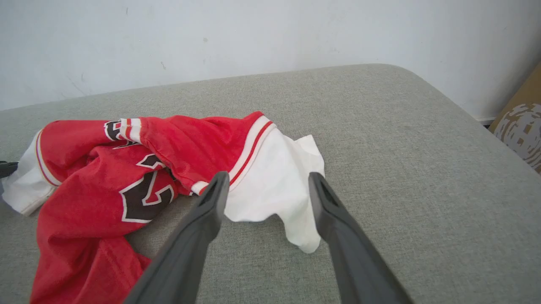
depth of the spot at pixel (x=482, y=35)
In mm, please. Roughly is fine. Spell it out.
Five hundred three millimetres.
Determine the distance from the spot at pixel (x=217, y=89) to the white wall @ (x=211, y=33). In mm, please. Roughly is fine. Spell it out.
One hundred ninety-eight millimetres.
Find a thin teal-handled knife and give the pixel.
Thin teal-handled knife not visible.
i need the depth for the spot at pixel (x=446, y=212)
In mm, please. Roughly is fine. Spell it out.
One hundred eighty-six millimetres.
